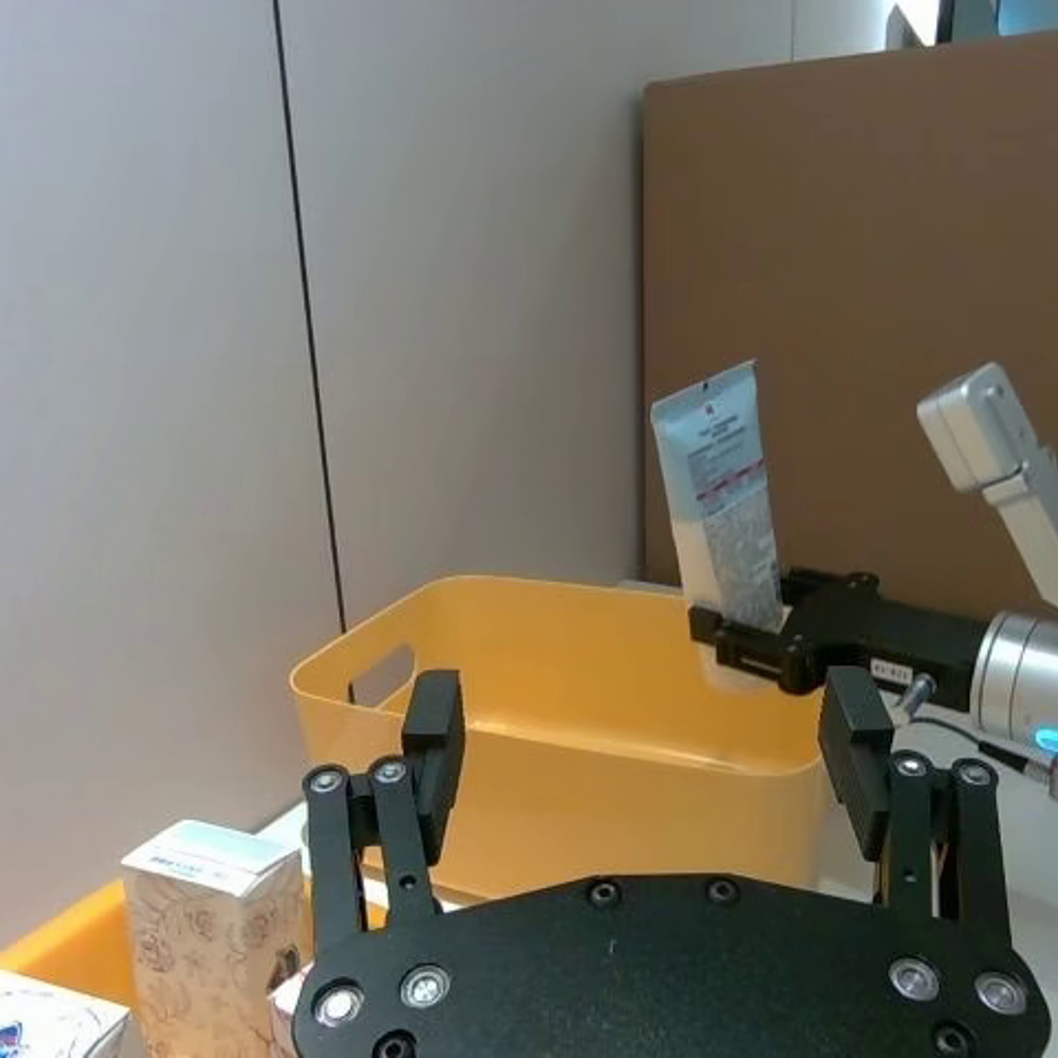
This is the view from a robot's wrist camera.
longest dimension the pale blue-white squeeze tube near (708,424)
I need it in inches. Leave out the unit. 4.9
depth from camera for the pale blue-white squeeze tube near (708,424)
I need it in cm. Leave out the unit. 43.5
